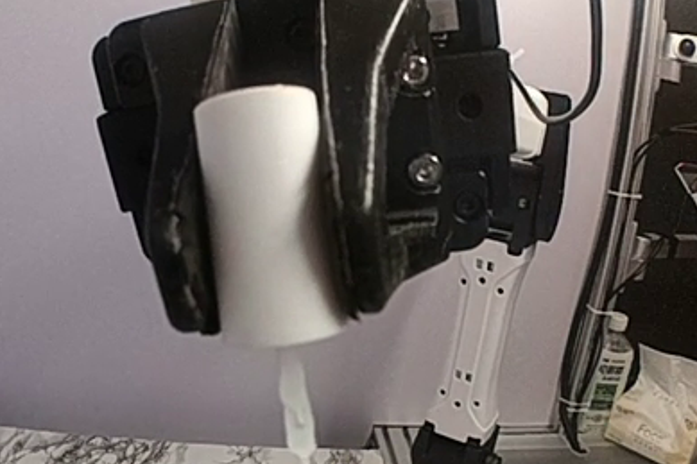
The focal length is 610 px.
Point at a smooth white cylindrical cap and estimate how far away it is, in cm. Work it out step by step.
Location: (257, 131)
Edges: (253, 87), (286, 345)
Span in the image = √((286 - 253)² + (345 - 87)²) = 260 px
Real span ≈ 3.1 cm
Distance = focal length · real span / span in the image = 610 · 3.1 / 260 = 7.3 cm
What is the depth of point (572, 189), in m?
0.737
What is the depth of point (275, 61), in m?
0.112
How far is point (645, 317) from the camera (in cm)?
78.6
